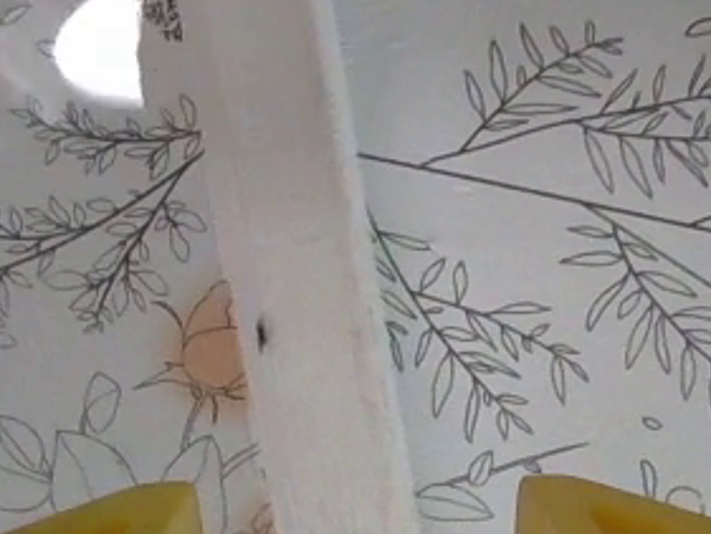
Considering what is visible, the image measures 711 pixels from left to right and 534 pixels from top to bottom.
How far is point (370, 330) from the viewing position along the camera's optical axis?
152 mm

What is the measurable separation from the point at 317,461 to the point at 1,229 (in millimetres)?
62

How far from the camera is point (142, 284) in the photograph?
0.157 meters

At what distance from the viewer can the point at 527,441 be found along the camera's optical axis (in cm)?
15.6

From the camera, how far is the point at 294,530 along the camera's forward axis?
0.160m

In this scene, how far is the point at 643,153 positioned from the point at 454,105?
28 millimetres

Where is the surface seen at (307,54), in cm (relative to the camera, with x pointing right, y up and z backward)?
(-0.7, 3.1, -14.2)

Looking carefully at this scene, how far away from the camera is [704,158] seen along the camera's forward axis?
5.59 inches

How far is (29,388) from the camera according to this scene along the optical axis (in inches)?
6.46

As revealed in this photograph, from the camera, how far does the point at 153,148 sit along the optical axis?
151 millimetres

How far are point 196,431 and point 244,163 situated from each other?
4.5 centimetres

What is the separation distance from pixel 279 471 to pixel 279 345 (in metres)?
0.020

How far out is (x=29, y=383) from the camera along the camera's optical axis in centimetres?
16.4

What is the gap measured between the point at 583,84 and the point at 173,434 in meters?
0.084

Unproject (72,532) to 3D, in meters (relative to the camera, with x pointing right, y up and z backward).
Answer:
(-0.023, -0.021, -0.082)

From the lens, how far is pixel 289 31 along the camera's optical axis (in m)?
0.142

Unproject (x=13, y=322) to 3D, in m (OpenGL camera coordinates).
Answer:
(-0.055, -0.009, -0.162)
